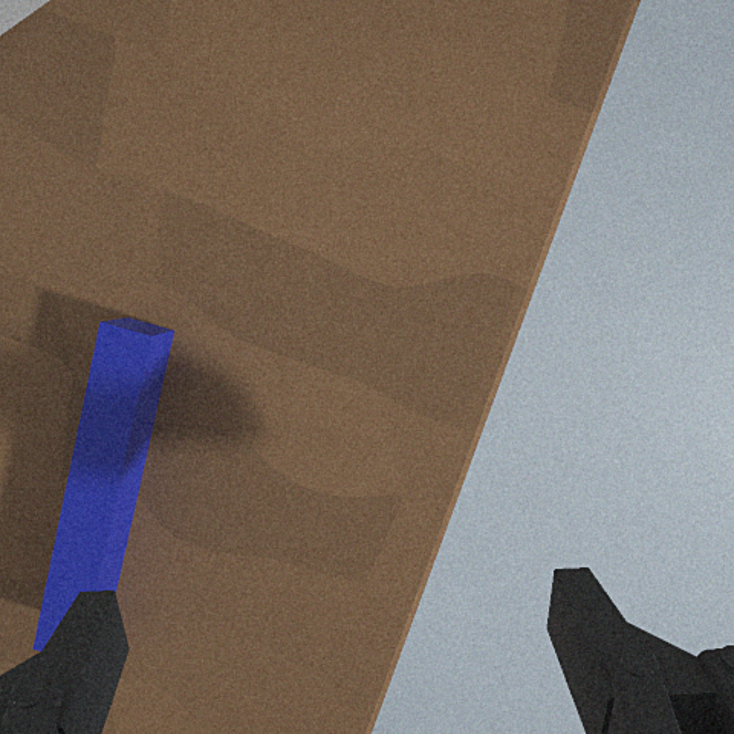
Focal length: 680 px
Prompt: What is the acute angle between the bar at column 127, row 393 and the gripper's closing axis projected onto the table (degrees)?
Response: 73

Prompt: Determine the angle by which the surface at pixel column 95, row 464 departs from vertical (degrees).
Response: 90

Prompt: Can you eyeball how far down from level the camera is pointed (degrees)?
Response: 81

